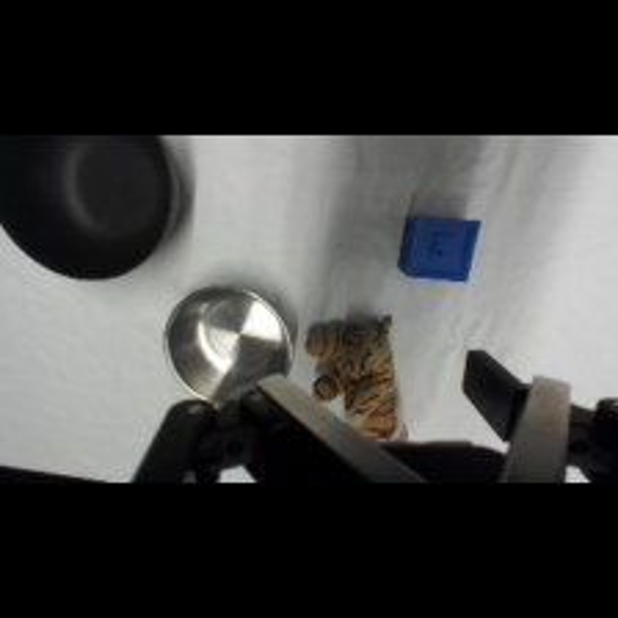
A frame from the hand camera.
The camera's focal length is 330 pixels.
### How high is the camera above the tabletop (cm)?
about 36.5 cm

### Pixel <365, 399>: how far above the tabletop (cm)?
about 5.8 cm

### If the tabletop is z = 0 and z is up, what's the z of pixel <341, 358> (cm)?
about 3.2 cm

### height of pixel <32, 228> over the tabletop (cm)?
about 3.5 cm

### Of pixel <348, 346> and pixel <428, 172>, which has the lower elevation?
pixel <428, 172>

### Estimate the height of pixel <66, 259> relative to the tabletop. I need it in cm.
about 3.9 cm

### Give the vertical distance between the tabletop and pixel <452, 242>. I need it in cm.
about 5.0 cm

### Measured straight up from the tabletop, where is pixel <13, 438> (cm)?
about 0.0 cm

